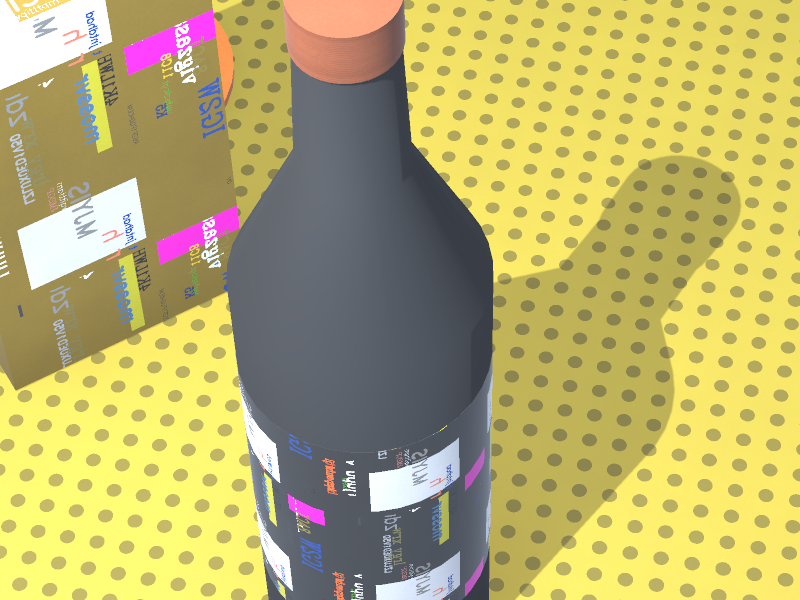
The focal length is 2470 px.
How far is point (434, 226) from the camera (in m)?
0.667
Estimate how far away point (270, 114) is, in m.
0.979
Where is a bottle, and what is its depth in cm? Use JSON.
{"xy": [363, 335], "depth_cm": 67.1}
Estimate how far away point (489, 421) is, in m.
0.749
